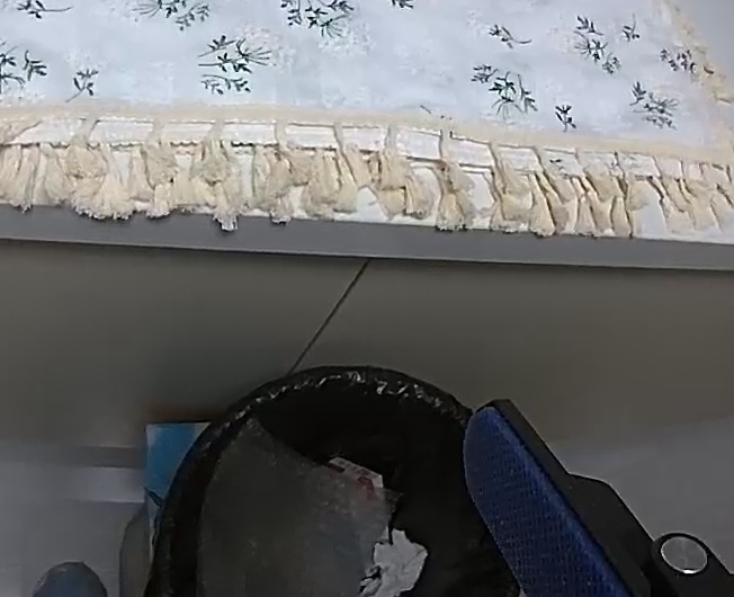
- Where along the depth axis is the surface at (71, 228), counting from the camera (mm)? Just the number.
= 312
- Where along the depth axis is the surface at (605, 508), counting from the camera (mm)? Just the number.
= 90
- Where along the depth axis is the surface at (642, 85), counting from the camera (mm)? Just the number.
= 438
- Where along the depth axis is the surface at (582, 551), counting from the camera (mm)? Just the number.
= 83
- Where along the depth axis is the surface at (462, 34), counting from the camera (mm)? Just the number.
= 401
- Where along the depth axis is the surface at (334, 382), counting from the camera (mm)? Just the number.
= 532
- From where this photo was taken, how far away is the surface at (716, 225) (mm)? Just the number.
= 415
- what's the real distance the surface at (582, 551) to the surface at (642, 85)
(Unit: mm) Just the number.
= 428
